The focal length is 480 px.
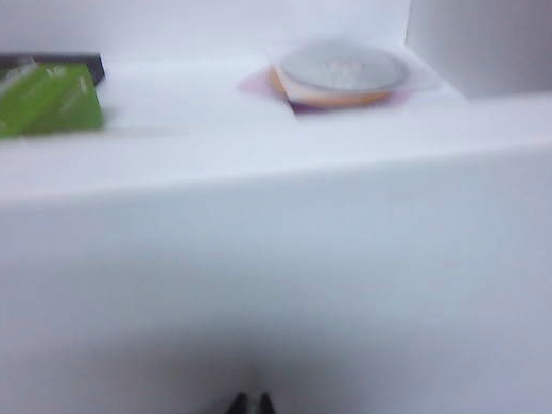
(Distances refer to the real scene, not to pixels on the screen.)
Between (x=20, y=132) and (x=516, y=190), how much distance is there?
26.6cm

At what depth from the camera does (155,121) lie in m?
0.381

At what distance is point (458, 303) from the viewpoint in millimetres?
94

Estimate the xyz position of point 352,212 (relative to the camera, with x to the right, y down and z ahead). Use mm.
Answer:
(13, 1, 80)

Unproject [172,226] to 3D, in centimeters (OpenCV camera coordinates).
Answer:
(-1.6, 0.3, 7.8)

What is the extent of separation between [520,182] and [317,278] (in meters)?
0.039

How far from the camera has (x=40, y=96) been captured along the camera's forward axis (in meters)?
0.306

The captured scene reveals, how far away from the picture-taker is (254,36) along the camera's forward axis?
456 mm

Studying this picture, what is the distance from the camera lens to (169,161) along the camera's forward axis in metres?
0.077

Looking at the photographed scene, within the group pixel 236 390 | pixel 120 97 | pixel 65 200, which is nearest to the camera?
pixel 65 200

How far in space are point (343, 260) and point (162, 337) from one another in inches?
1.41

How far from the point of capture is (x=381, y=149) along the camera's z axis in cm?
7.8

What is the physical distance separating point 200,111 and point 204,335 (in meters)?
0.324

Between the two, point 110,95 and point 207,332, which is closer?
point 207,332

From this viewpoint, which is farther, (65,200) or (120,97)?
(120,97)

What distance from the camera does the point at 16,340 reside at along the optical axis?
0.281 ft

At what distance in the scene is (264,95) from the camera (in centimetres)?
42.0

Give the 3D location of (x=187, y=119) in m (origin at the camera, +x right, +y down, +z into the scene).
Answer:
(-0.069, -0.069, 0.384)

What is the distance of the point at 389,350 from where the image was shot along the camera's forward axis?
9.9cm

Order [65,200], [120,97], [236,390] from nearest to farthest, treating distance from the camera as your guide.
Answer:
[65,200]
[236,390]
[120,97]

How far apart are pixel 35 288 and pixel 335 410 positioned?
66 mm

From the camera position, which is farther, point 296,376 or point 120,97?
point 120,97

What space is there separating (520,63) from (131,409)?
13.39 inches
